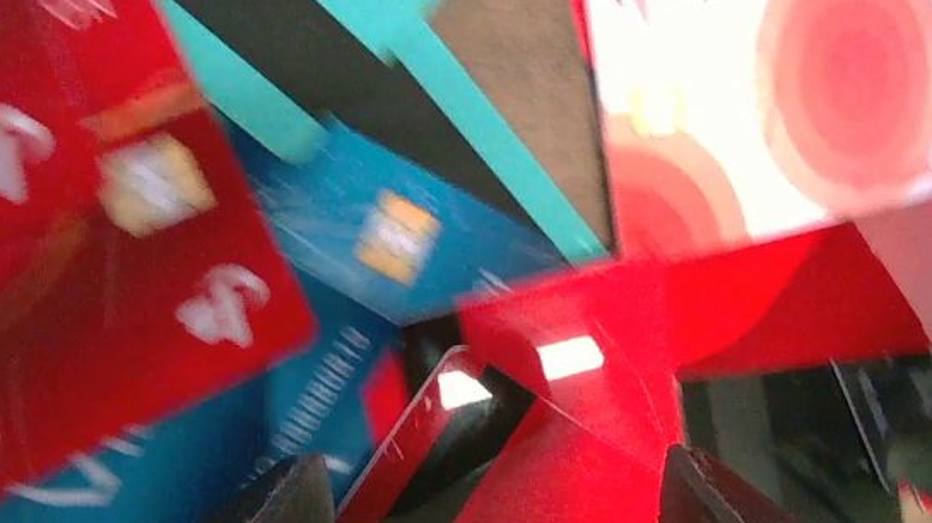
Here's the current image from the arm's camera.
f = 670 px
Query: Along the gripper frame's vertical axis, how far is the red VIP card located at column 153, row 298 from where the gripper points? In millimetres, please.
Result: up: 30 mm
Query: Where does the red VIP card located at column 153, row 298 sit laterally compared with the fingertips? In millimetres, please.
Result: left: 44 mm
